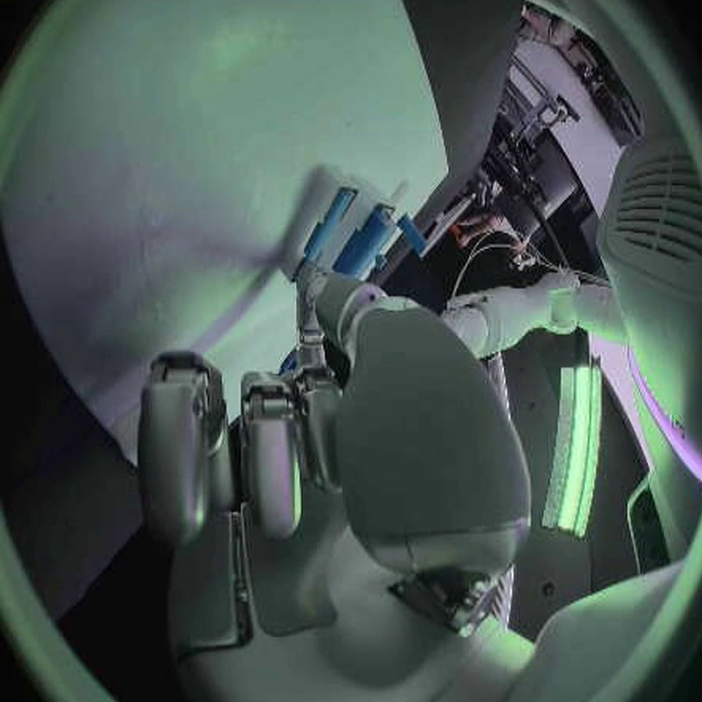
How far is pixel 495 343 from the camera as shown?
402 mm

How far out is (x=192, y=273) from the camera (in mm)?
68

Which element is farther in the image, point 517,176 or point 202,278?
point 517,176

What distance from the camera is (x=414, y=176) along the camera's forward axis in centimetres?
17.9

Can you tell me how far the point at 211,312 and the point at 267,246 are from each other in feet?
0.132

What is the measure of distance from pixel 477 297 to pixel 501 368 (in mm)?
2725

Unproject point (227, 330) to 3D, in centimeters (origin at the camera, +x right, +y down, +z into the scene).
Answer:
(-7.8, -1.0, 12.1)

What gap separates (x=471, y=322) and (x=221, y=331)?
41.1 cm

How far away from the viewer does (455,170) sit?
29.2 centimetres

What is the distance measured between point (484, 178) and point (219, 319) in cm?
141.6

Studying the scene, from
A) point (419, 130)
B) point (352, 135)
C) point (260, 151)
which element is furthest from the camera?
point (419, 130)

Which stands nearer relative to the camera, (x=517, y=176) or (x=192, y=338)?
(x=192, y=338)

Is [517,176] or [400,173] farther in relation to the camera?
[517,176]

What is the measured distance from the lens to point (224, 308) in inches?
4.05

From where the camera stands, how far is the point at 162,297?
0.200ft

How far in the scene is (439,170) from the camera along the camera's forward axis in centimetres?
22.4

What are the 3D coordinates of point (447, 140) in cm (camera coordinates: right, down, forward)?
(10.0, -17.5, 16.5)

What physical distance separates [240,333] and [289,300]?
0.049 m

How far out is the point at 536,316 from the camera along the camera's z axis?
0.385 metres

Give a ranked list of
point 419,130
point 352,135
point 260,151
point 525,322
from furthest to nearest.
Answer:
1. point 525,322
2. point 419,130
3. point 352,135
4. point 260,151

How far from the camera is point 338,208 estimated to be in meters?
0.097

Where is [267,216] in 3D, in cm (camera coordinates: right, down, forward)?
(-3.7, -4.8, 8.3)

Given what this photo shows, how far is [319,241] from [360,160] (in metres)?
0.046
